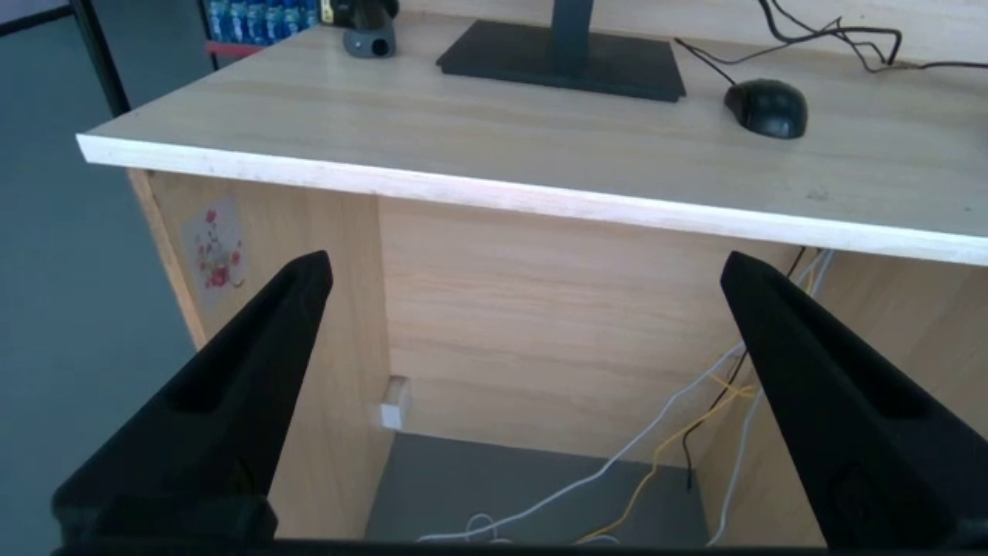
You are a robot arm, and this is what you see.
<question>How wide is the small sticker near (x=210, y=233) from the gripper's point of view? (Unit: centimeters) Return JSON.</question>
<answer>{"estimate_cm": 5}</answer>
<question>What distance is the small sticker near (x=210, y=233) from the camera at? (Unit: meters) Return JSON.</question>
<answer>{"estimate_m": 0.44}</answer>
